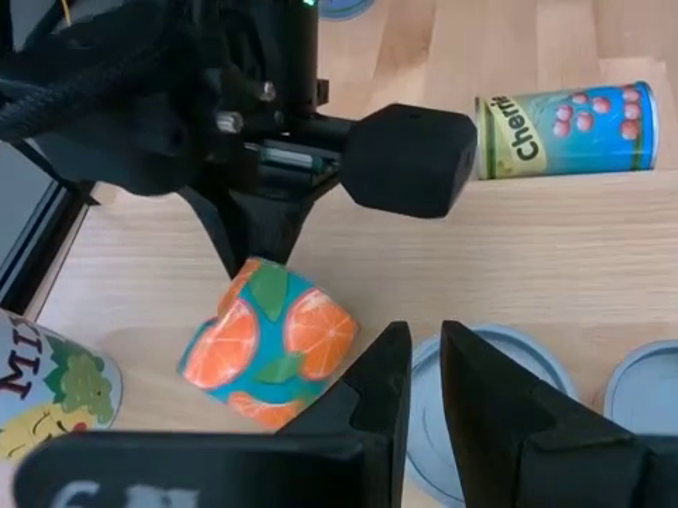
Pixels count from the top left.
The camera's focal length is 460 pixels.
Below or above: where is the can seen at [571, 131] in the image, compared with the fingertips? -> In the image, the can seen at [571, 131] is above the fingertips.
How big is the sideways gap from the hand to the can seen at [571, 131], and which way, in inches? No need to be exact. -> Approximately 4 in right.
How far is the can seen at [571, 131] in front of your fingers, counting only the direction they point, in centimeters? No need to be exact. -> Approximately 17 cm.
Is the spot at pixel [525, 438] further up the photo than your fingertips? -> No.
